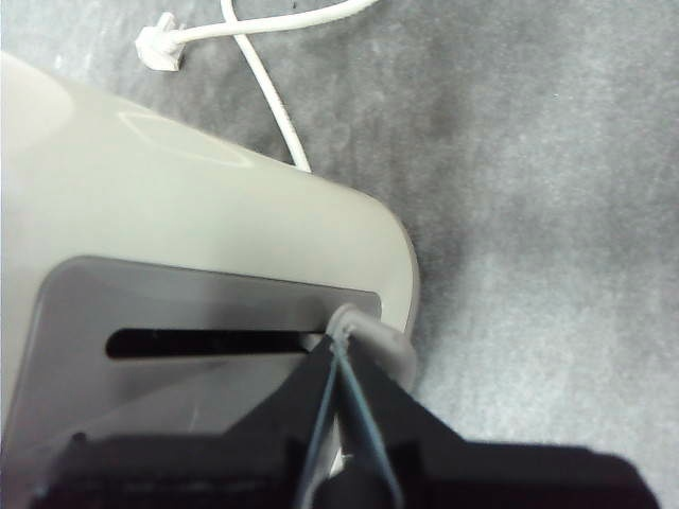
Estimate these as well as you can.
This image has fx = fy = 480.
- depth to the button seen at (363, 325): 14.4 centimeters
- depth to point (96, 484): 5.2 centimeters
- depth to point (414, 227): 22.1 centimeters
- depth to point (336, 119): 25.9 centimeters
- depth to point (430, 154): 22.1 centimeters
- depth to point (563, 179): 18.4 centimeters
